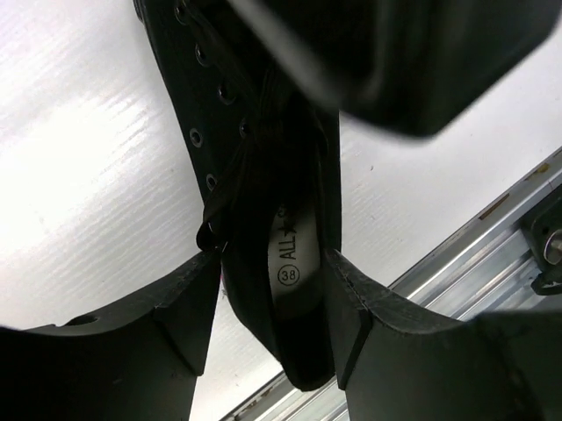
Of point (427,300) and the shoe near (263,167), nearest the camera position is the shoe near (263,167).
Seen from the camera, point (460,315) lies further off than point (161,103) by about 3 inches.
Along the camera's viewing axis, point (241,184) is 6 inches out.
